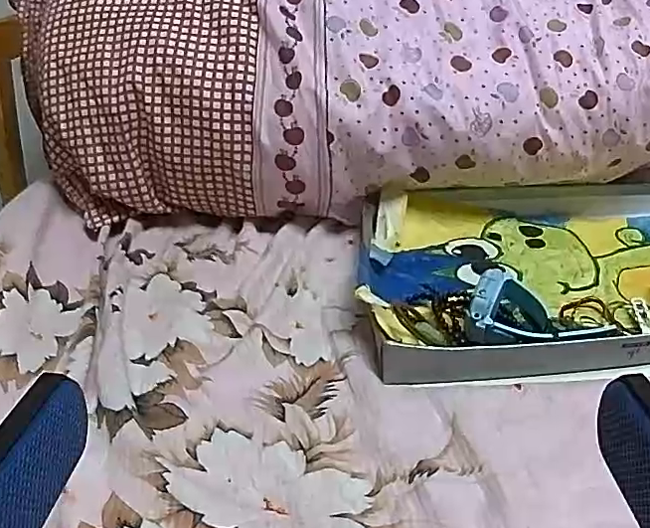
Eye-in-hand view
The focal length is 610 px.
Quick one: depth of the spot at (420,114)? Maybe 51.6 centimetres.
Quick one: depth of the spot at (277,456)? Maybe 34.2 centimetres.
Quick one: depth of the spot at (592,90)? Maybe 51.1 centimetres.
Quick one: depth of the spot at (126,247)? Maybe 55.5 centimetres.
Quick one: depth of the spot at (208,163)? Maybe 55.5 centimetres.
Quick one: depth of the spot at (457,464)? Maybe 33.4 centimetres.
